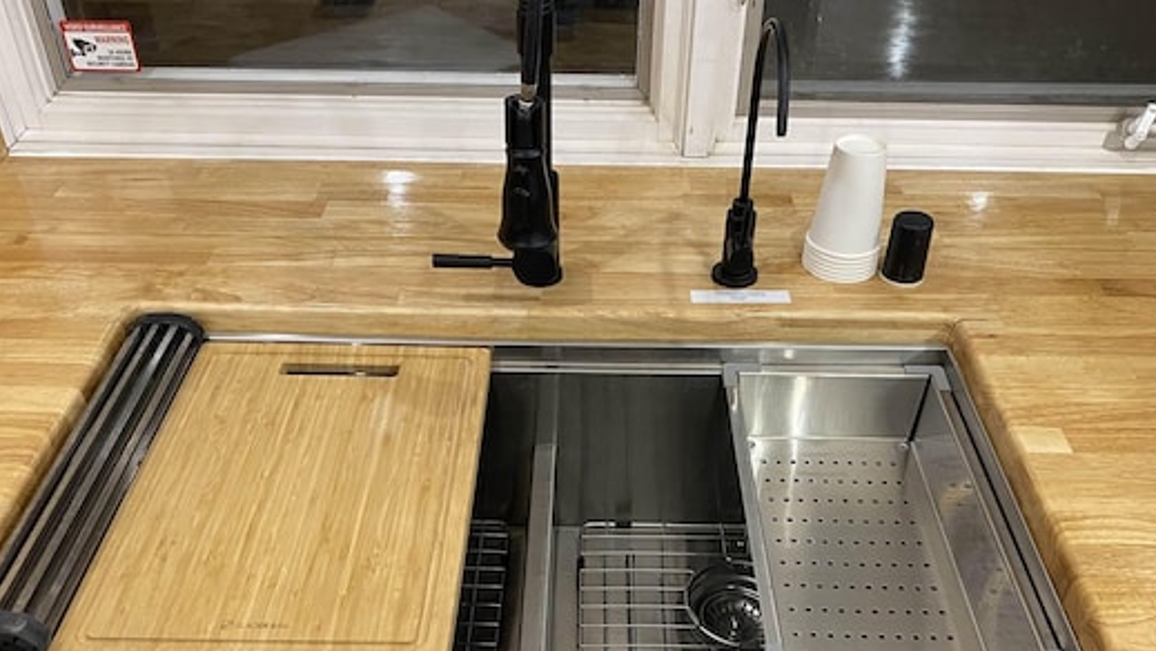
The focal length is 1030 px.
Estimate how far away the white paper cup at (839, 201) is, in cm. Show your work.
Edges: (852, 133), (837, 284)
Real size ≈ 17.6 cm
Apparent size = √((852 − 837)² + (284 − 133)²) = 152 px
Distance = focal length × real size / apparent size = 1030 × 17.6 / 152 = 119.3 cm
